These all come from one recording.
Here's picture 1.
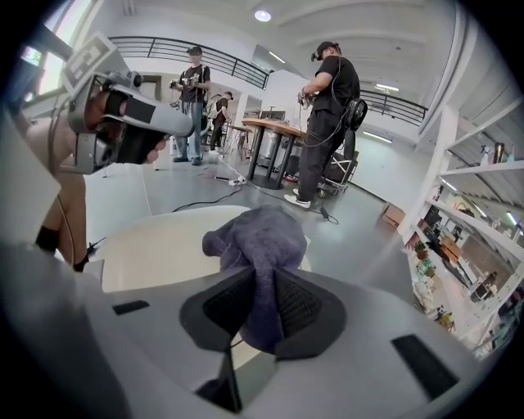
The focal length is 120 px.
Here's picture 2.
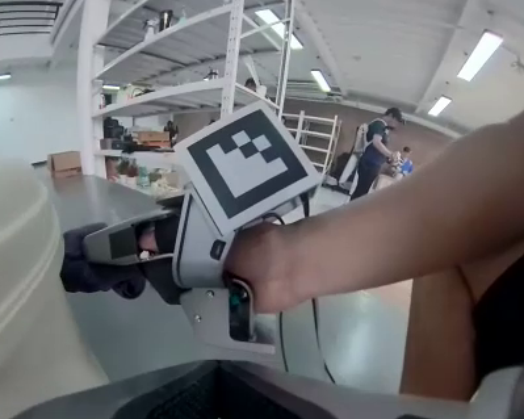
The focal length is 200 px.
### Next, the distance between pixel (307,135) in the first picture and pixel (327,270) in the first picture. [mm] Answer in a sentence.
distance from pixel (307,135) in the first picture to pixel (327,270) in the first picture is roughly 1090 mm

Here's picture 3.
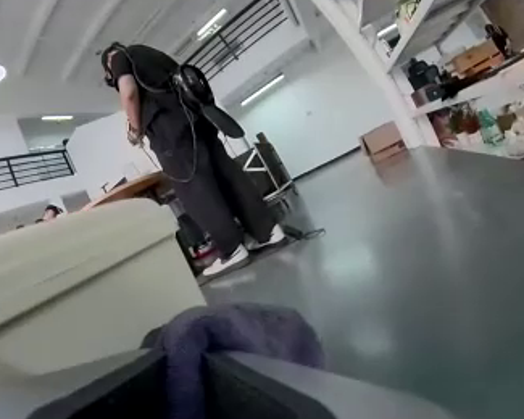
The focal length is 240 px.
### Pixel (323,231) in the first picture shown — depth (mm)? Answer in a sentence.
Pixel (323,231) in the first picture shown lies at roughly 1004 mm from the camera.

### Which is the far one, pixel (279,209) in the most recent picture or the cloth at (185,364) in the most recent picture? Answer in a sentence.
Of the pair pixel (279,209) in the most recent picture and the cloth at (185,364) in the most recent picture, the one farther out is pixel (279,209) in the most recent picture.

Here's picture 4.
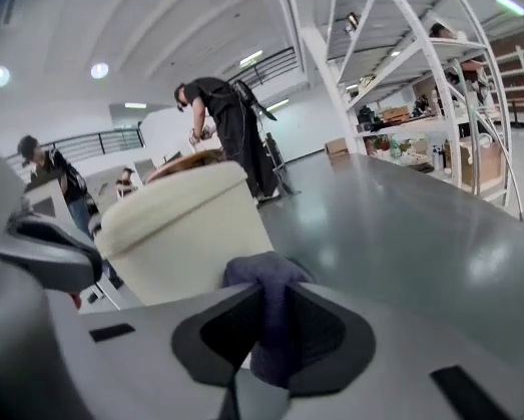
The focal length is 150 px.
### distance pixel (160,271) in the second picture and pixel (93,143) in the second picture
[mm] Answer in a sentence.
Between pixel (160,271) in the second picture and pixel (93,143) in the second picture, the distance is 2595 mm.

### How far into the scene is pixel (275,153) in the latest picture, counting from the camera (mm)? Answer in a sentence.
The camera is separated from pixel (275,153) in the latest picture by 2975 mm.

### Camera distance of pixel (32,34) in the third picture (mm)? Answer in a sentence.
From the lens, pixel (32,34) in the third picture is about 3099 mm away.

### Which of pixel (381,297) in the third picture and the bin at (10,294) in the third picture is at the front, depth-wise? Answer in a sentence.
Comparing pixel (381,297) in the third picture and the bin at (10,294) in the third picture, the smaller distance from the camera belongs to the bin at (10,294) in the third picture.

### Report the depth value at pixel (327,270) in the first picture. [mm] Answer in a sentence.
The distance between the lens and pixel (327,270) in the first picture is 633 mm.

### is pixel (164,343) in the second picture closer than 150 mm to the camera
no

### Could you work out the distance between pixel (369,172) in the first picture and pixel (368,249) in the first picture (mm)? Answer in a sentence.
The 3D distance between pixel (369,172) in the first picture and pixel (368,249) in the first picture comes to 4774 mm.

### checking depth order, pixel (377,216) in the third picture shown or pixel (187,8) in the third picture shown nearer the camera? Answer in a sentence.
Comparing how far pixel (377,216) in the third picture shown and pixel (187,8) in the third picture shown are from the camera, the nearer is pixel (377,216) in the third picture shown.

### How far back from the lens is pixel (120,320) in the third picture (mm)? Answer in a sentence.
The depth of pixel (120,320) in the third picture is 118 mm.

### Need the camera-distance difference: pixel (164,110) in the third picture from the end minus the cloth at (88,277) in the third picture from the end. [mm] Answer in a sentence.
The depth of pixel (164,110) in the third picture from the end exceeds that of the cloth at (88,277) in the third picture from the end by 1747 mm.

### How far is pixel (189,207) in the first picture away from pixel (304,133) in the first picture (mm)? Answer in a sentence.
The actual distance between pixel (189,207) in the first picture and pixel (304,133) in the first picture is close to 1271 mm.

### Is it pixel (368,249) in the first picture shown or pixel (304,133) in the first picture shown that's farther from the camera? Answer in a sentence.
When pixel (368,249) in the first picture shown and pixel (304,133) in the first picture shown are compared by camera distance, the farther is pixel (304,133) in the first picture shown.

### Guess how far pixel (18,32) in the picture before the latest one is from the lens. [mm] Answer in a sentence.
The distance from the camera to pixel (18,32) in the picture before the latest one comes out to 2794 mm.

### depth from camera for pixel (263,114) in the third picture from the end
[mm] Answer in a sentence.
The distance from the camera to pixel (263,114) in the third picture from the end is 116 mm.

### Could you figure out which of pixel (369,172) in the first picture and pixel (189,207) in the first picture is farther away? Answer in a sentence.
Given pixel (369,172) in the first picture and pixel (189,207) in the first picture, the farther one from the lens is pixel (369,172) in the first picture.

